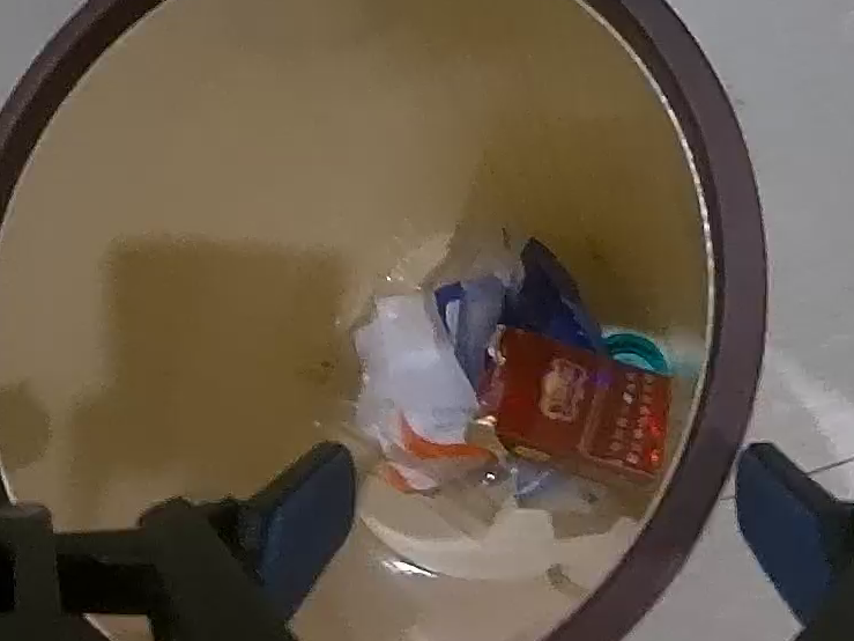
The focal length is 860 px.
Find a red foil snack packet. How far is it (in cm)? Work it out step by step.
Location: (581, 412)
Endpoints: (559, 466), (593, 353)
Size in the image = sqrt((593 - 559)**2 + (466 - 353)**2) = 118 px
Actual size ~ 5.3 cm
Distance from the camera = focal length * actual size / size in the image = 860 * 5.3 / 118 = 38.6 cm
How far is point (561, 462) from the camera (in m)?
0.372
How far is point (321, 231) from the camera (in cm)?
39.8
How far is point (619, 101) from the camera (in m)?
0.243
